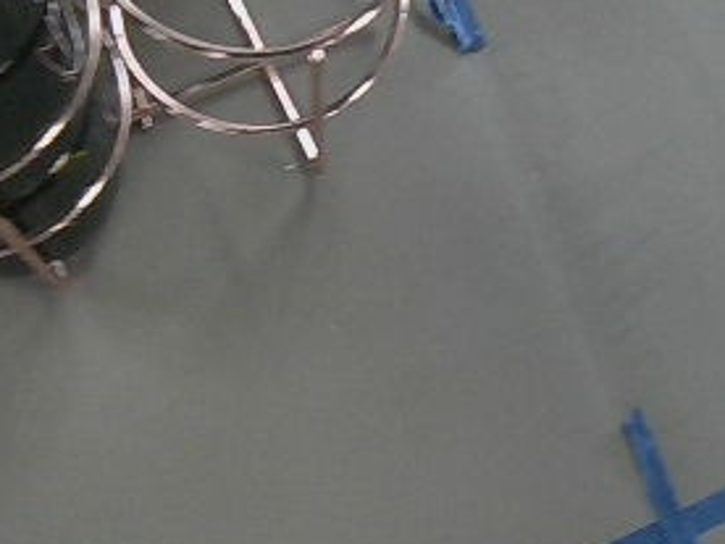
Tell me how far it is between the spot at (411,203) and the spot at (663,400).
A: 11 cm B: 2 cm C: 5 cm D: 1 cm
A: 11 cm

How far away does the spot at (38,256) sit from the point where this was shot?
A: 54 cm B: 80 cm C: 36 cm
C: 36 cm

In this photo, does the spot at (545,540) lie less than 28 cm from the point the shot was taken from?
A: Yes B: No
B: No

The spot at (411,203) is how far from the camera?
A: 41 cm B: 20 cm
A: 41 cm

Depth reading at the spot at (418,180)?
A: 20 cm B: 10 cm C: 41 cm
C: 41 cm

